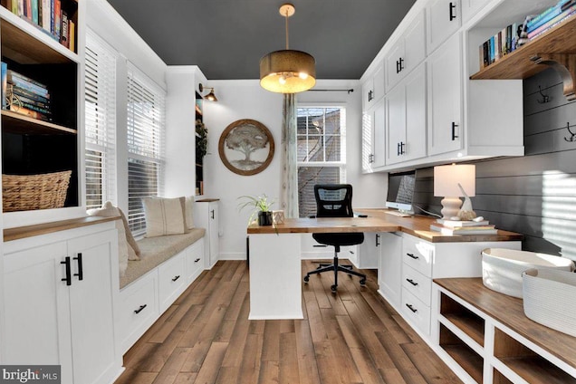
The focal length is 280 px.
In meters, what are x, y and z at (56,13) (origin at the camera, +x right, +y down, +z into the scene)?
(-1.21, -0.93, 1.45)

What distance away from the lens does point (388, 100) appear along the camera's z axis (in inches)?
125

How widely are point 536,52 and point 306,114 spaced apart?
3.12m

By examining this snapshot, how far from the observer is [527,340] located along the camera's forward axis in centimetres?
116

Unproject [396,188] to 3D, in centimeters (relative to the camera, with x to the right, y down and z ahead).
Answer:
(130, -4, 333)

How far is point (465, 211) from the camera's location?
1.98m

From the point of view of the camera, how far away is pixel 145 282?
7.17 ft

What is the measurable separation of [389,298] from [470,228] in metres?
1.11

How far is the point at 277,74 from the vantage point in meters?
2.12

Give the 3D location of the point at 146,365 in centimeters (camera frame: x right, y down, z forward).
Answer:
(-89, 109, 174)

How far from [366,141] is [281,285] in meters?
2.61

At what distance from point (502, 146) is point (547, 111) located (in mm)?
290

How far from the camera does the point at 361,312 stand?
2.44m

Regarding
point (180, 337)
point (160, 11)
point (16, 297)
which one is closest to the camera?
point (16, 297)

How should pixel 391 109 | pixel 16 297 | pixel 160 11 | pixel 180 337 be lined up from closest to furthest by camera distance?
pixel 16 297, pixel 180 337, pixel 160 11, pixel 391 109

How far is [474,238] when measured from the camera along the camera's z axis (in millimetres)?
1858

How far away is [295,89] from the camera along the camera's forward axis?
2.36 metres

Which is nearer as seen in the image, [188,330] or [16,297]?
[16,297]

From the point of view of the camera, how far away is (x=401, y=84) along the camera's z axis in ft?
9.24

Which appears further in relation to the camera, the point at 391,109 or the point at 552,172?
the point at 391,109

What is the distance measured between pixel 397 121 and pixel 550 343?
2314 millimetres

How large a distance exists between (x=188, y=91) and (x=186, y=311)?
280 centimetres

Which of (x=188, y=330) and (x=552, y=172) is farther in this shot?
(x=188, y=330)
